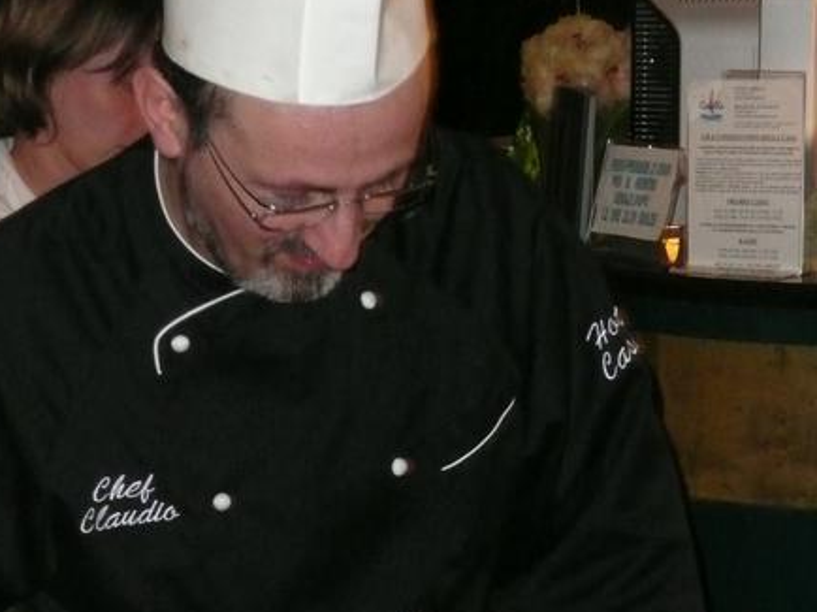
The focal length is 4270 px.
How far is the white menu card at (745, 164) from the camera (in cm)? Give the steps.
Edges: (745, 73), (745, 278)
Physical size: about 25.0 cm
Size in pixels = 278 - 73 = 205 px
Depth = focal length * physical size / size in pixels = 4270 * 25.0 / 205 = 520.7 cm
